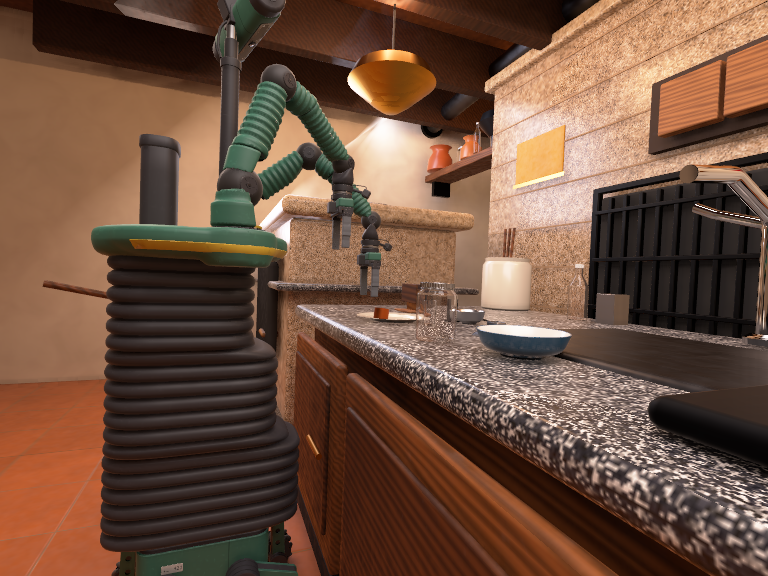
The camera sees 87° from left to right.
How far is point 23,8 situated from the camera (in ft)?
11.365

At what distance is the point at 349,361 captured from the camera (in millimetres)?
1523

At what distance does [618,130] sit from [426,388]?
8.052ft

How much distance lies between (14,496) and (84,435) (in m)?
0.717

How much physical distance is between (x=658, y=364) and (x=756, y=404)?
39.3 cm

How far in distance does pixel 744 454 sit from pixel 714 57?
7.752 feet

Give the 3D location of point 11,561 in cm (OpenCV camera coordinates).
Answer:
(-133.3, 97.9, 146.0)

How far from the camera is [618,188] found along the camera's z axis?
93.41 inches

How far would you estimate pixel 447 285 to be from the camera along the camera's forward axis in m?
1.079

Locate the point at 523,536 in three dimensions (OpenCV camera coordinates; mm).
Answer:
(171, 304, 499)

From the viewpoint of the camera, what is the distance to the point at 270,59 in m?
3.863

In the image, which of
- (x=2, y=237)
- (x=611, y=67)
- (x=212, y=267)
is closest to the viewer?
(x=212, y=267)

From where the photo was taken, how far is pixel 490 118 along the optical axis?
3.821 meters

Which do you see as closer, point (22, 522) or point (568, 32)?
point (22, 522)

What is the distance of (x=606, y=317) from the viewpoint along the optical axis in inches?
69.28

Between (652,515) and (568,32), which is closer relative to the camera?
(652,515)

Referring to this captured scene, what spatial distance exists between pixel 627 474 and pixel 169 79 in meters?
4.739

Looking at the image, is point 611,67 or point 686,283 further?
point 611,67

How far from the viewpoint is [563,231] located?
2864 mm

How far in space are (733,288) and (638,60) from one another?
1.432m

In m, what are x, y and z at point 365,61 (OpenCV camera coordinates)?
(-0.107, -1.312, 2.364)

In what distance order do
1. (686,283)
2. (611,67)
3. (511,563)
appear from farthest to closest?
(611,67), (686,283), (511,563)

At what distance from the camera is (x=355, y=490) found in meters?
1.057
